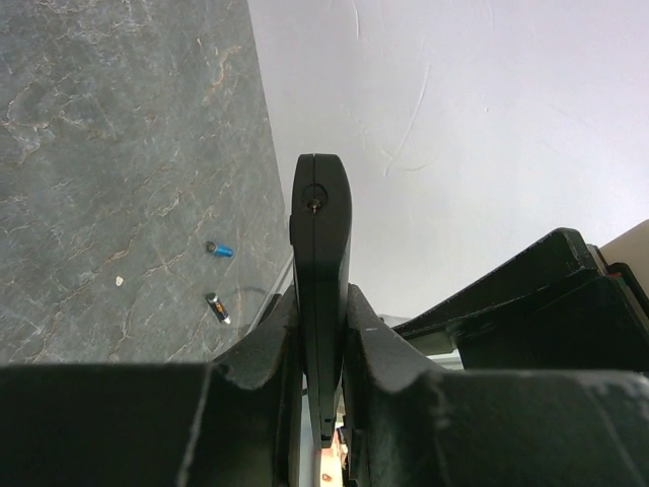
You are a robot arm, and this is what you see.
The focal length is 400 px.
1. I need to know if point (x=247, y=373) is closer than 4 cm to the camera. Yes or no?
No
2. Distance between point (x=284, y=328) and the remote control located at (x=321, y=233) please
[cm]
They're about 3 cm apart.
3. Compute the depth of the remote control located at (x=321, y=233) in camera coordinates. [cm]
It's about 9 cm away.
4. What's the depth to point (x=284, y=328)? [cm]
Close to 10 cm.
5. Is it point (x=1, y=288) or point (x=47, y=29) that's closer to the camera?
Point (x=1, y=288), I think.
6. Quick one: point (x=319, y=232) nearer the lens than point (x=401, y=73)? Yes or no?
Yes
